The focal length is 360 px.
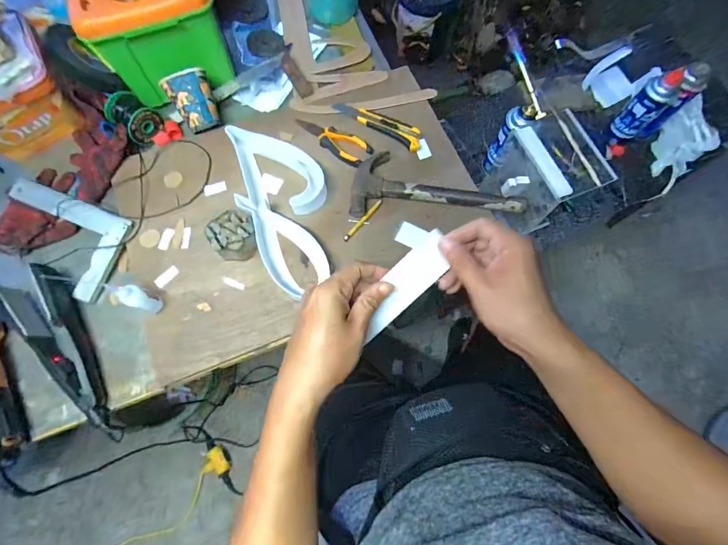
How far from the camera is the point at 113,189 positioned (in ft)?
2.119

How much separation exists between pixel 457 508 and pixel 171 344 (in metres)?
0.468

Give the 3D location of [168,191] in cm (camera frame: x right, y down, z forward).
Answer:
(-34.8, -14.5, 64.4)

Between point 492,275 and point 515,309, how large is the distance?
0.111 ft

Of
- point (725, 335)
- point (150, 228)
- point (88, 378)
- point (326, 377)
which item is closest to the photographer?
point (326, 377)

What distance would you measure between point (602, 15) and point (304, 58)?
50.36 inches

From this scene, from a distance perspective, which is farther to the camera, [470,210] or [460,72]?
[460,72]

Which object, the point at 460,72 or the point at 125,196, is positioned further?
the point at 460,72

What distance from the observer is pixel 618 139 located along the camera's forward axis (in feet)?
2.749

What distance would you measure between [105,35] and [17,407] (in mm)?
584

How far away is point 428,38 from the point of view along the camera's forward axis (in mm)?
1375

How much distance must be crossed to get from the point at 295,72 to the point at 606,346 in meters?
1.393

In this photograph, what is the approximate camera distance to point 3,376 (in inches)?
21.49

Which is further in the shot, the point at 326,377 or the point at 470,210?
the point at 470,210

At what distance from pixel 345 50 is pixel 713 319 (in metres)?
1.480

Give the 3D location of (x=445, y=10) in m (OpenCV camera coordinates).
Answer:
(0.306, -0.985, 1.357)

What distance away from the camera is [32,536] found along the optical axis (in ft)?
3.602

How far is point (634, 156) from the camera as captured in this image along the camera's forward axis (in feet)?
2.778

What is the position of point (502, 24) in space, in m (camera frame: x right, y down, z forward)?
(0.558, -1.003, 1.454)

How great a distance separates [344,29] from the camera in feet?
2.880

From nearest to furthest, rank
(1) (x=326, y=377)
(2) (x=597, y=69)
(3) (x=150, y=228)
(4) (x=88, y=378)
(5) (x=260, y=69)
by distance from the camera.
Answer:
(1) (x=326, y=377) < (4) (x=88, y=378) < (3) (x=150, y=228) < (5) (x=260, y=69) < (2) (x=597, y=69)

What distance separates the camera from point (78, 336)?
0.570 metres

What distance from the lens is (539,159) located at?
0.618 metres
